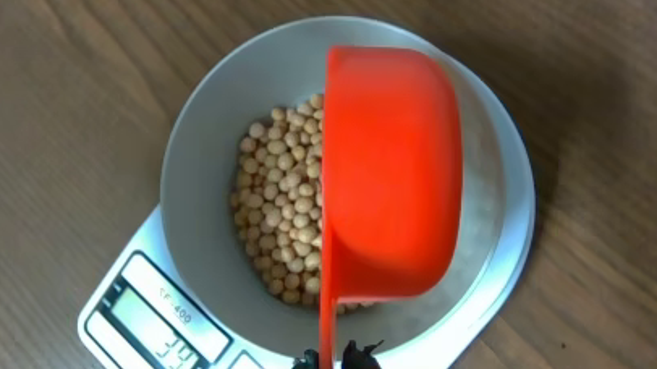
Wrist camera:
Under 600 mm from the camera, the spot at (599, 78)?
yes
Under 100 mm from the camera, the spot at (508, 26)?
no
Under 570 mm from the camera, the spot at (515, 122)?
yes
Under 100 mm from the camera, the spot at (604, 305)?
no
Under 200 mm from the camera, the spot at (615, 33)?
no
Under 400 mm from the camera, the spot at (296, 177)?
yes
